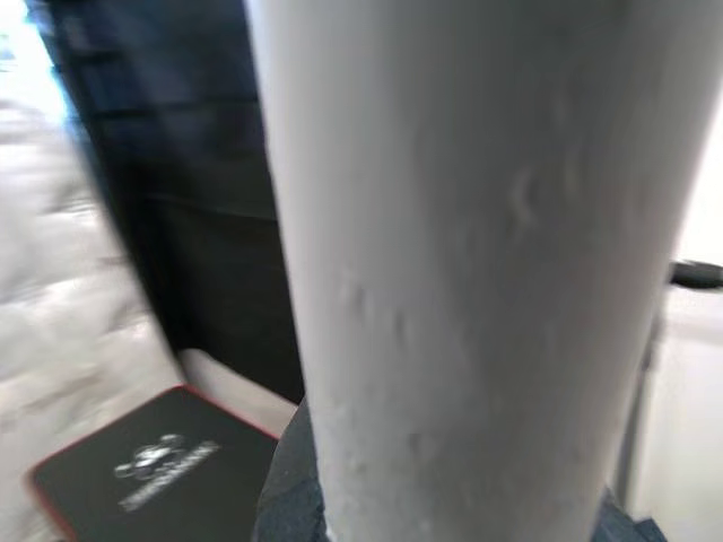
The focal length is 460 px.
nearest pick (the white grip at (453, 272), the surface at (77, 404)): white grip at (453, 272)
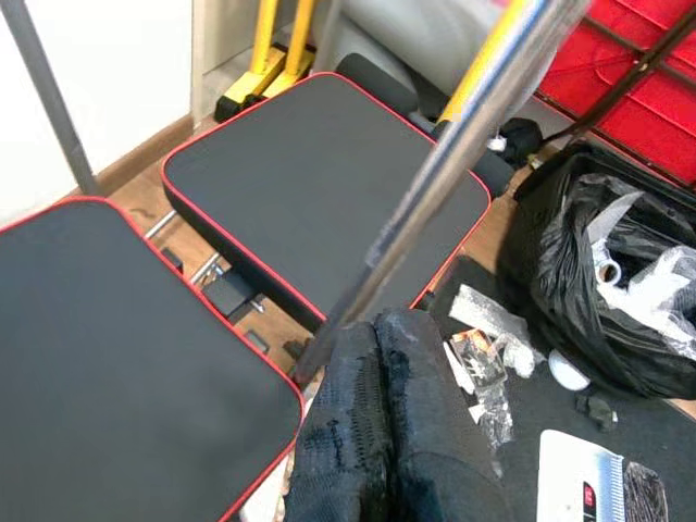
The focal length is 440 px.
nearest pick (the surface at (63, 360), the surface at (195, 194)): surface at (63, 360)
